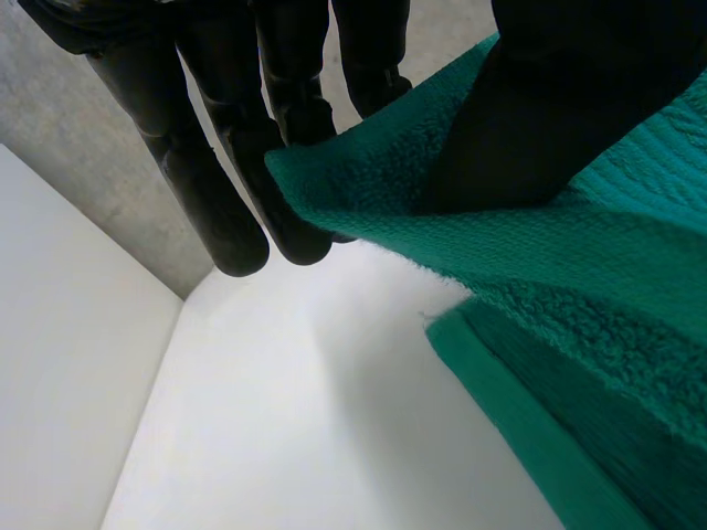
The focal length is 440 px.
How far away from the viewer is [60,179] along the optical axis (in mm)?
513

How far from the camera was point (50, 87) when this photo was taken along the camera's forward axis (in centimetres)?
47.6

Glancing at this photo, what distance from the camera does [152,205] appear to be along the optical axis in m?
0.55

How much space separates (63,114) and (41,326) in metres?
0.27

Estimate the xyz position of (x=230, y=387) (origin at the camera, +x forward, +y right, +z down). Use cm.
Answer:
(30.2, -8.7, 8.3)

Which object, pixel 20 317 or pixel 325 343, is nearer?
pixel 325 343

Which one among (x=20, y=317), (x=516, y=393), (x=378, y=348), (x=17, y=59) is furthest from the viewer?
(x=17, y=59)

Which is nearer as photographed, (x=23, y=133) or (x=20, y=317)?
(x=20, y=317)

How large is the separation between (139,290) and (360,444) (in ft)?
1.38

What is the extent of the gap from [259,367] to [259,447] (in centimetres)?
7.5

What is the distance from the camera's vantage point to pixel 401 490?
0.15 metres

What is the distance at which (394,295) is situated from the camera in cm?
25.1

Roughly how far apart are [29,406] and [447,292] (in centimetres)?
30.1

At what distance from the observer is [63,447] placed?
303mm

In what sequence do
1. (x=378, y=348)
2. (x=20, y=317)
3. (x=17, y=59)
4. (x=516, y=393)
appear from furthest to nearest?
(x=17, y=59) → (x=20, y=317) → (x=378, y=348) → (x=516, y=393)

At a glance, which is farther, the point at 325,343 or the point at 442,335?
the point at 325,343

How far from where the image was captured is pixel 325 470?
0.600 ft

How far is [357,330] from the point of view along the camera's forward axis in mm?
248

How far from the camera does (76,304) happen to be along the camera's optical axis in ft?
1.34

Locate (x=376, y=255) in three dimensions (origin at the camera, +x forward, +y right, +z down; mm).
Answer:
(307, 15, -9)

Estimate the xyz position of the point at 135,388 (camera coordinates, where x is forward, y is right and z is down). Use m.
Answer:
(0.398, -0.202, 0.111)

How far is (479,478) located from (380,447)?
0.154 ft

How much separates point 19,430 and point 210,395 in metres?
0.12
